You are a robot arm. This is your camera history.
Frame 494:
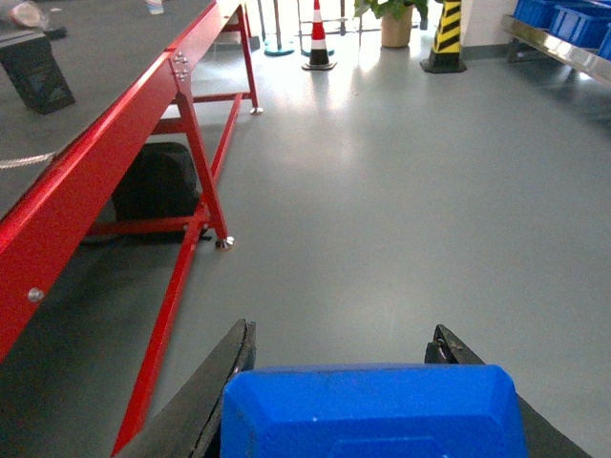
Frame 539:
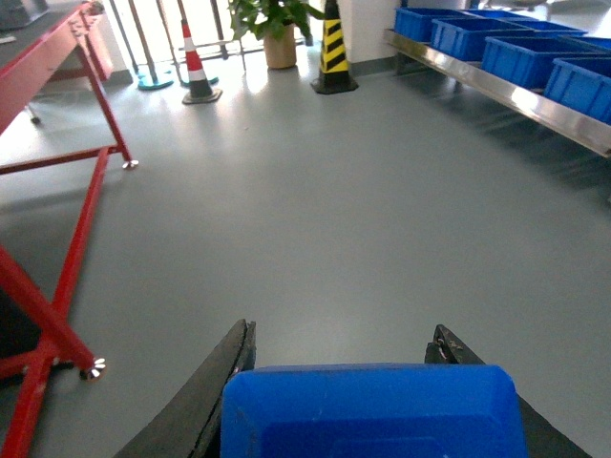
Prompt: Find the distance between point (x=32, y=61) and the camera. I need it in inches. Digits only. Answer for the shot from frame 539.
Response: 49.7

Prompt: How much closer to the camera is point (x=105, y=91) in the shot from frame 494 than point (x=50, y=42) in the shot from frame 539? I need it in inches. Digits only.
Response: 23.2

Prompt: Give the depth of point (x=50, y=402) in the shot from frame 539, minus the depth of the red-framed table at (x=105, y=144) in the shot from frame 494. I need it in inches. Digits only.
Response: 17.8

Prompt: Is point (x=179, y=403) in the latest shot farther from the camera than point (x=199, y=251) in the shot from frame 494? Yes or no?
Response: No.

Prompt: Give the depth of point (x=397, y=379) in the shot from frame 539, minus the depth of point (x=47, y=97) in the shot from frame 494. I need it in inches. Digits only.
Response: -27.8

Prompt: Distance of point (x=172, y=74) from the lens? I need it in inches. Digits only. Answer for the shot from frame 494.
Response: 42.8

